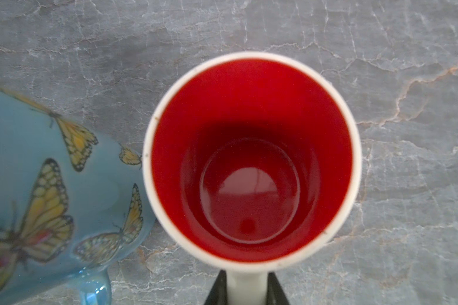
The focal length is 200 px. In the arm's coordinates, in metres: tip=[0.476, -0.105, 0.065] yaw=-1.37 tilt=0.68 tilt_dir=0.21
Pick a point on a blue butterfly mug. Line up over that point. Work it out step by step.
Blue butterfly mug: at (42, 182)
Going straight down, the gripper lands at: (247, 274)
Offset right in the picture: about -0.072 m
Offset up in the picture: about 0.038 m
Picture right, in the arm's axes = (cos(yaw), sin(yaw)) = (cos(-1.37), sin(-1.37)) = (0.199, -0.980)
Picture up, in the arm's axes = (-sin(yaw), cos(yaw)) = (0.980, 0.199)
Move = offset right * picture right + offset up * picture up = -0.072 * (0.199, -0.980) + 0.038 * (0.980, 0.199) = (0.023, 0.078) m
Goal = tip + move = (0.476, -0.105) + (0.023, 0.078) = (0.499, -0.027) m
Distance to move = sqrt(0.023^2 + 0.078^2) = 0.081 m
Lined up before moving (within 0.02 m)? 0.081 >= 0.02, so no
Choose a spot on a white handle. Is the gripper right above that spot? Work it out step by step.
White handle: at (246, 296)
Going straight down, the gripper lands at: (247, 274)
Offset right in the picture: about -0.001 m
Offset up in the picture: about -0.003 m
Picture right, in the arm's axes = (cos(yaw), sin(yaw)) = (cos(-1.37), sin(-1.37)) = (0.199, -0.980)
Picture up, in the arm's axes = (-sin(yaw), cos(yaw)) = (0.980, 0.199)
Move = offset right * picture right + offset up * picture up = -0.001 * (0.199, -0.980) + (-0.003) * (0.980, 0.199) = (-0.003, 0.000) m
Goal = tip + move = (0.476, -0.105) + (-0.003, 0.000) = (0.473, -0.105) m
Distance to move = sqrt((-0.003)^2 + 0.000^2) = 0.003 m
Lined up (within 0.02 m)? 0.003 < 0.02, so yes
